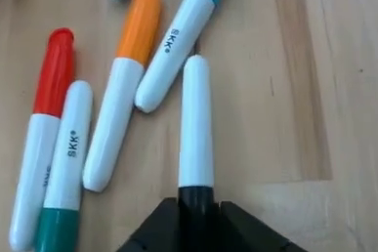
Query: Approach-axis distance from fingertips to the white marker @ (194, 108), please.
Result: Something like 0.010 m.
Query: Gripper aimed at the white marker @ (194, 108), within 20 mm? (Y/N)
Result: N
